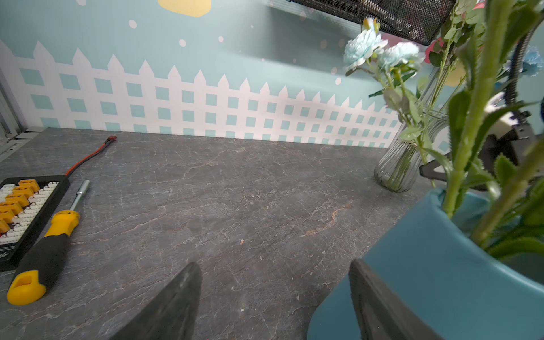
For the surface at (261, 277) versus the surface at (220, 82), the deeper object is the surface at (220, 82).
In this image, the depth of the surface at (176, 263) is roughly 26 centimeters.
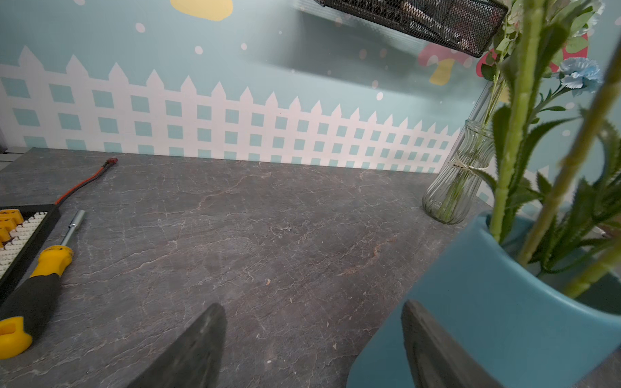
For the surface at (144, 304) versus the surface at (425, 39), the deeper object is the surface at (425, 39).
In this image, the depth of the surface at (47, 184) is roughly 36 centimeters.
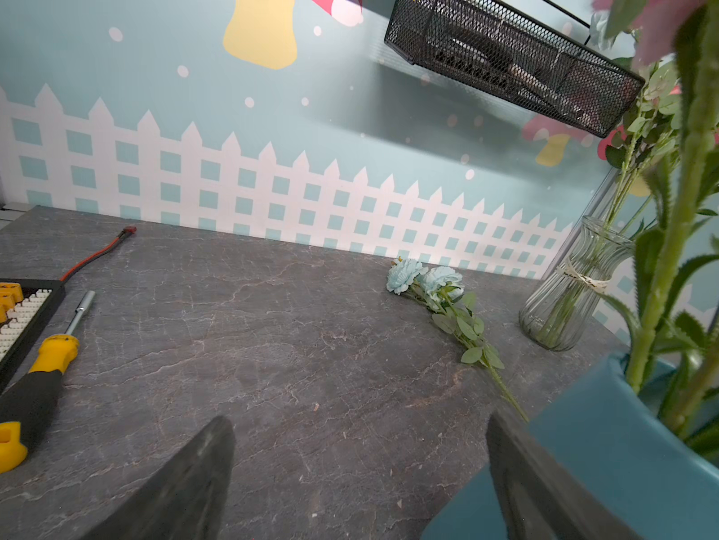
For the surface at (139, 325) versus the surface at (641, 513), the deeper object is the surface at (139, 325).
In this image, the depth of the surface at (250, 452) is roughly 27 centimeters.
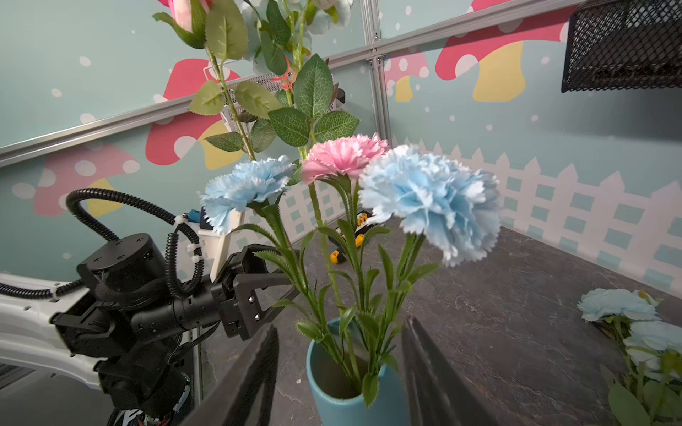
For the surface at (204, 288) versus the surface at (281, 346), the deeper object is the surface at (281, 346).
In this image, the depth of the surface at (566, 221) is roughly 50 centimeters.
